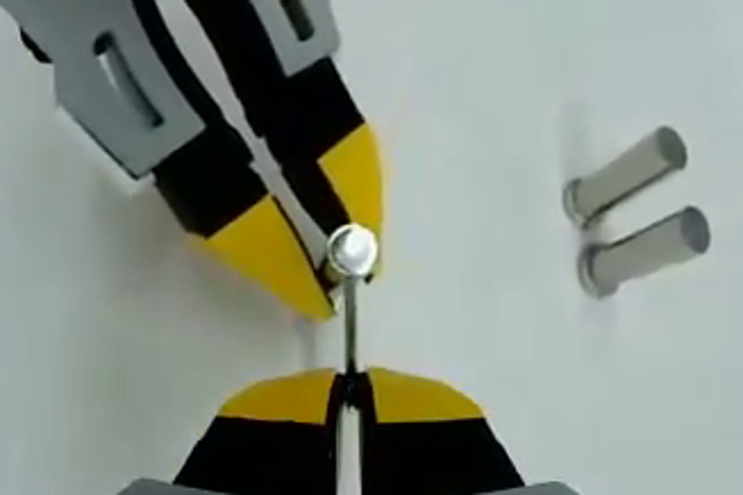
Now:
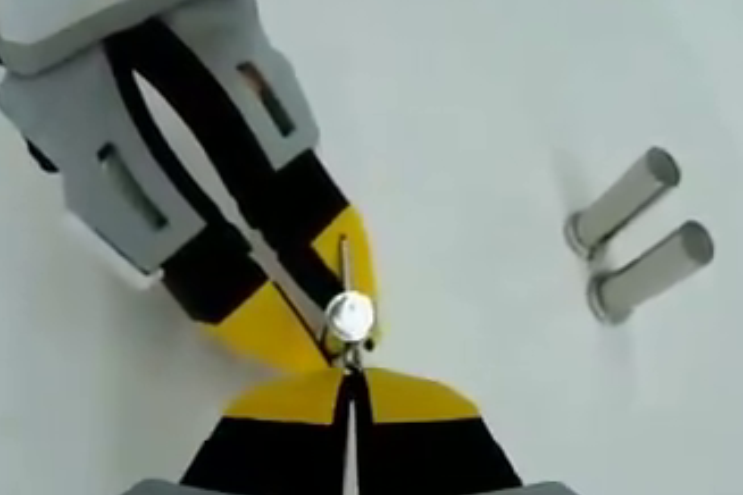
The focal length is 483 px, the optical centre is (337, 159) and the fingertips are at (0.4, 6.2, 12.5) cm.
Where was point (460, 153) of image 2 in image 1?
[470, 102]
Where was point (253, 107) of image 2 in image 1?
[270, 6]
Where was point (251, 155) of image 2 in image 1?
[262, 57]
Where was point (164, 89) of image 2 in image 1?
out of view
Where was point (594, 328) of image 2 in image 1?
[580, 298]
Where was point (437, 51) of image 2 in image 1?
out of view
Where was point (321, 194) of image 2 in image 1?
[335, 106]
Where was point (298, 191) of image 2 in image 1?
[311, 101]
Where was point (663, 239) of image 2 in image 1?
[661, 220]
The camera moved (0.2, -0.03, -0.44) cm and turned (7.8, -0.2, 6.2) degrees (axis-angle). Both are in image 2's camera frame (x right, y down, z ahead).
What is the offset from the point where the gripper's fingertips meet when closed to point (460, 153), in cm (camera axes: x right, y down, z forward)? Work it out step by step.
In image 1: (470, 102)
Lens distortion: small
Without the rotation = (470, 102) rotated by (-7.8, 0.2, -6.2) degrees = (467, 154)
Shift in x = 467 − 460 = 7 px, too small to triangulate
Estimated depth ≈ 22.9 cm
Right of the camera = (x − centre x) × depth ÷ focal length = (460 − 337) × 22.9 ÷ 483 = 5.8 cm
Down from the camera = (y − centre y) × depth ÷ focal length = (153 − 159) × 22.9 ÷ 483 = -0.3 cm
Offset = (right, down, depth) − fingertips = (5.8, -0.3, 22.9) − (0.4, 6.2, 12.5) = (5.4, -6.5, 10.4) cm
If I closed now, would that point be between the fingertips? no
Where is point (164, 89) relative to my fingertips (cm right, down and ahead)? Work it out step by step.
In image 1: out of view, so can't triangulate
Estimated depth ≈ 14.1 cm
Right of the camera ≈ -5.3 cm
Down from the camera ≈ -2.2 cm
Offset = (right, down, depth) − fingertips = (-5.3, -2.2, 14.1) − (0.4, 6.2, 12.5) = (-5.7, -8.4, 1.6) cm
If I closed now, would that point be between the fingertips? no
